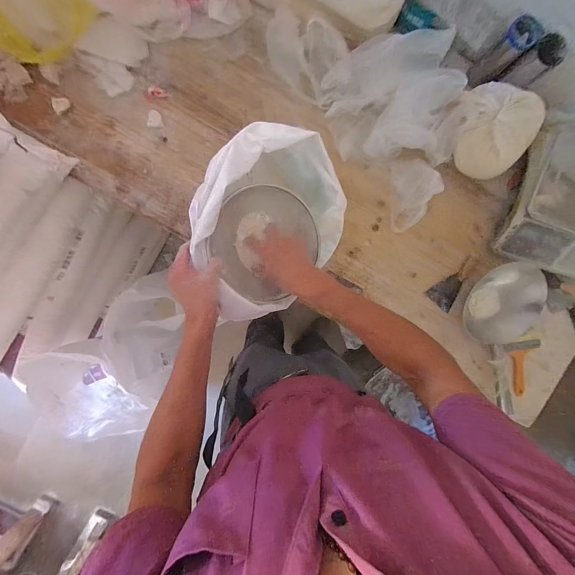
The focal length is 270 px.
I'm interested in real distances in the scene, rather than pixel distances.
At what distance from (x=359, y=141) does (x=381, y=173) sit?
102 millimetres

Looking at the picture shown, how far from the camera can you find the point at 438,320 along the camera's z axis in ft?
2.562

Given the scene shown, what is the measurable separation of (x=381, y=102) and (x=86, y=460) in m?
2.081

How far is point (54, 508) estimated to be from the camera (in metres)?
1.363

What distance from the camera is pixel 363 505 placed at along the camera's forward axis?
0.214 m

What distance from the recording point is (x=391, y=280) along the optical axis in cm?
78.3

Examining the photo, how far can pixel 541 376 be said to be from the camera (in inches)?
31.42

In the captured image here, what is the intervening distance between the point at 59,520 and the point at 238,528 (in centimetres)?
183.4

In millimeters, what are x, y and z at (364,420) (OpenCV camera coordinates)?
(95, 163, 329)

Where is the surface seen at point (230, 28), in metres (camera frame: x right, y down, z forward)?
(-0.141, -0.645, 0.668)

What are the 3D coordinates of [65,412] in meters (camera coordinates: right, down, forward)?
(-0.599, 0.337, 0.724)

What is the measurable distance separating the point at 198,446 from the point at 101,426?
1.866ft

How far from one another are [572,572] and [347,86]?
2.797ft

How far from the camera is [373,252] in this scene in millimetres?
765

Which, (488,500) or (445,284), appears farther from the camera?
(445,284)

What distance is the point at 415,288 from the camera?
786mm

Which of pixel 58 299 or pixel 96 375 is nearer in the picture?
pixel 58 299

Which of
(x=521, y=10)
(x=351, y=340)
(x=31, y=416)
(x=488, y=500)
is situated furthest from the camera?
(x=31, y=416)

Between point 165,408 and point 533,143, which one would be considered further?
point 533,143

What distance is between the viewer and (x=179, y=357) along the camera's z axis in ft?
1.376

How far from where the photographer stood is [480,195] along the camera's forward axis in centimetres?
73.7

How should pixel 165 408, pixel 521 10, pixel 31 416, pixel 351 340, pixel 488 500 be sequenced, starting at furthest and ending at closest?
1. pixel 31 416
2. pixel 521 10
3. pixel 351 340
4. pixel 165 408
5. pixel 488 500

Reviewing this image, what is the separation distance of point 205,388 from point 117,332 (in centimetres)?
57.0
